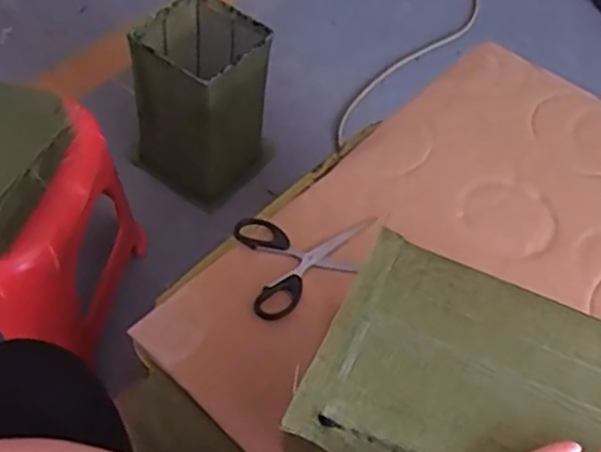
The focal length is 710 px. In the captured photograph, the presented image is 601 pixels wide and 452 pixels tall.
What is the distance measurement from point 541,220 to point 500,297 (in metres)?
0.26

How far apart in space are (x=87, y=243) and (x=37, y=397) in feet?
1.62

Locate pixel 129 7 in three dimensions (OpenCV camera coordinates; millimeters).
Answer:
(-335, -425, 1401)

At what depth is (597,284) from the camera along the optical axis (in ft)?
2.16

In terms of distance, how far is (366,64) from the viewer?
4.364ft

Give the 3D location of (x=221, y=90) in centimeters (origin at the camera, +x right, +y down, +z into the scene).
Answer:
(-10.5, -17.9, 94.6)

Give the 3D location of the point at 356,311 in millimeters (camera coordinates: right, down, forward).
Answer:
(36, 55, 453)

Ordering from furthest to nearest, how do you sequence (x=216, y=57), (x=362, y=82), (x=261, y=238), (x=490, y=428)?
(x=362, y=82) → (x=216, y=57) → (x=261, y=238) → (x=490, y=428)

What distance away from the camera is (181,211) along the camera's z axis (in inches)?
44.53

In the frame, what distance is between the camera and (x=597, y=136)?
77.3 centimetres

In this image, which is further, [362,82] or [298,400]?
[362,82]

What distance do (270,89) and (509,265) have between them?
678mm

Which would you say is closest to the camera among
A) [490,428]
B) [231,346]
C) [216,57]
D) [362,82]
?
[490,428]

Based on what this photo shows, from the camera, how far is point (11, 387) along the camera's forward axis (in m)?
0.45

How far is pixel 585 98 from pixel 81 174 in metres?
0.56

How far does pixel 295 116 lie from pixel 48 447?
926mm

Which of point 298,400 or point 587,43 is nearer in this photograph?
point 298,400

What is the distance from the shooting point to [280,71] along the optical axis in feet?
4.20

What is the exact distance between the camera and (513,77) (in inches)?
32.40

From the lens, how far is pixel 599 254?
67.8 centimetres

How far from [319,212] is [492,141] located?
0.712 feet

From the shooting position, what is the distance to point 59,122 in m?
0.75
